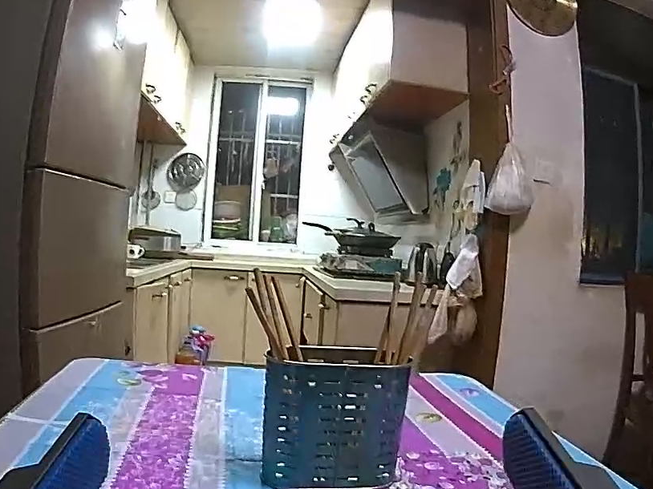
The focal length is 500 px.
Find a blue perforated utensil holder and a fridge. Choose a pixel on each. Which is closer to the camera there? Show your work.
Blue perforated utensil holder: pixel (334, 410), depth ≈ 46.9 cm
Fridge: pixel (17, 30), depth ≈ 91.3 cm
Compare the depths: 46.9 < 91.3
Closer: blue perforated utensil holder
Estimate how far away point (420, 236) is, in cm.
260.6
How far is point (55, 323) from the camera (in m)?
1.03
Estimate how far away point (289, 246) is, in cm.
395.5
